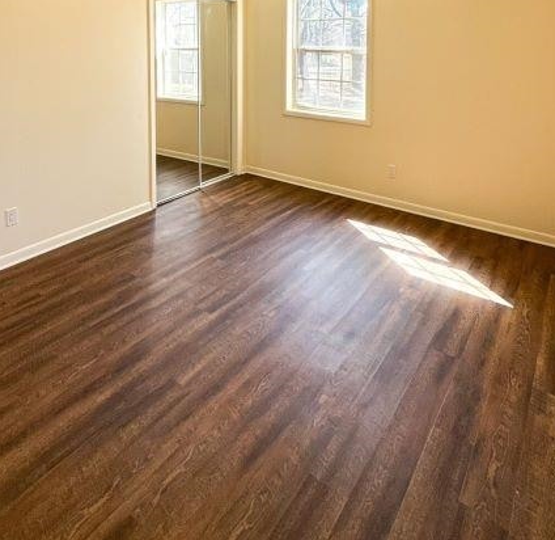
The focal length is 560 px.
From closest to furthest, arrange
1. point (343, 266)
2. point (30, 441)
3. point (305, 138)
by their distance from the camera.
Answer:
point (30, 441)
point (343, 266)
point (305, 138)

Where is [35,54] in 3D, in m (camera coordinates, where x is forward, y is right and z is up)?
(4.04, -1.82, 1.62)

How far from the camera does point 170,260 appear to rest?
439 centimetres

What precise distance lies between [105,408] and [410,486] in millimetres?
1376

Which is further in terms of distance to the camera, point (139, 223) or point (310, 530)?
point (139, 223)

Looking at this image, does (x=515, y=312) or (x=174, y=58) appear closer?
(x=515, y=312)

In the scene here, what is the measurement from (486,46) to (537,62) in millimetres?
444

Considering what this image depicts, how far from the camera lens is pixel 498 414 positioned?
8.89ft

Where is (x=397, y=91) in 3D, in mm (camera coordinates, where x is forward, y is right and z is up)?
(5399, 1160, 1737)

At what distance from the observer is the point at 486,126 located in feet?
16.2

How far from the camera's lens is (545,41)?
4.45m

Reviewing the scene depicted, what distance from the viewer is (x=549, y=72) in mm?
4504

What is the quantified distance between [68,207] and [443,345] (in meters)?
3.16

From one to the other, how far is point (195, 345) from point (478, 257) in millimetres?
2550

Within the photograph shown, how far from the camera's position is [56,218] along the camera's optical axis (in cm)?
456

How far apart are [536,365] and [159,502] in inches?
81.6

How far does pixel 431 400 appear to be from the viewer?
280cm

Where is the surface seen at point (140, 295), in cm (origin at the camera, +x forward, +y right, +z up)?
(379, -92, -17)

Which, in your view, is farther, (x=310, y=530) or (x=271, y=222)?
(x=271, y=222)

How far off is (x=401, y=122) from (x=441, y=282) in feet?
6.66

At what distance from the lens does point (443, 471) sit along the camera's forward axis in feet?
7.74

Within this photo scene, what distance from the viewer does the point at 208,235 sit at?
194 inches

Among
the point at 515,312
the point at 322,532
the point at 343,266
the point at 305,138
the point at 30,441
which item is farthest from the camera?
the point at 305,138
